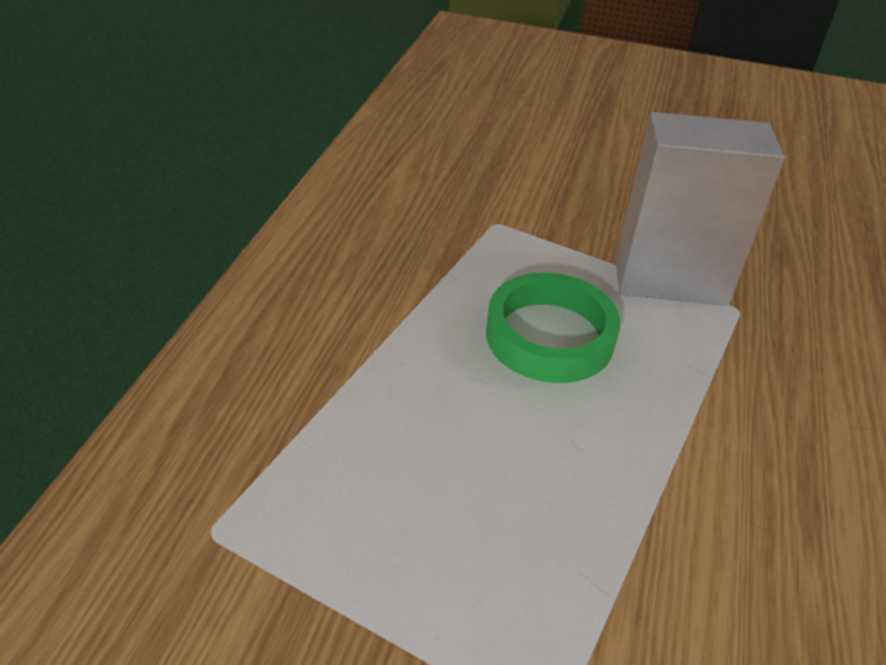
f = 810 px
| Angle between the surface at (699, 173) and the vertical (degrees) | 0 |
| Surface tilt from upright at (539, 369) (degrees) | 0 |
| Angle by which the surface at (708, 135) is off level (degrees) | 0 |
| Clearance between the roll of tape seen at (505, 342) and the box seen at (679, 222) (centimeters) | 3 |
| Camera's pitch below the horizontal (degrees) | 42 |
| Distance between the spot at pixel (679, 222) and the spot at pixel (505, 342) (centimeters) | 16 |
